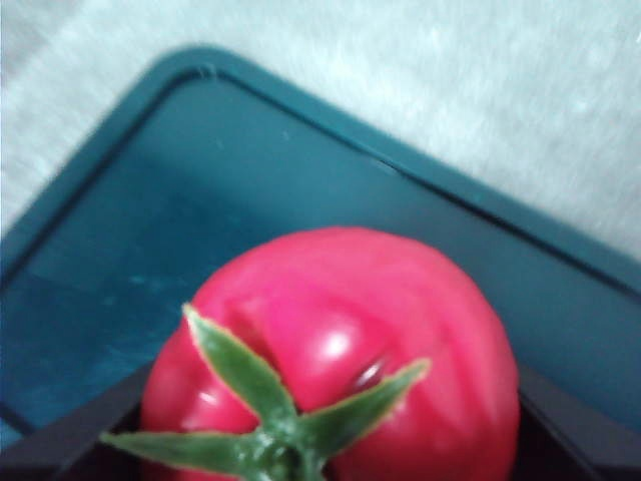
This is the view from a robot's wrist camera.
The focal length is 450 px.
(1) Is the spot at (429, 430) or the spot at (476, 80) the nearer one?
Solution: spot at (429, 430)
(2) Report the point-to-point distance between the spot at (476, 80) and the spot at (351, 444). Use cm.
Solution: 16.2
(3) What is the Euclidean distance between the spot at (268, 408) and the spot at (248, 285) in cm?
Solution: 2.2
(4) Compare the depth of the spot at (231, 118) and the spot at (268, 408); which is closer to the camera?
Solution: spot at (268, 408)
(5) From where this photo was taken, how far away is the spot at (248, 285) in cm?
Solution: 7.9
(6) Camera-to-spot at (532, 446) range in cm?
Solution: 7.5
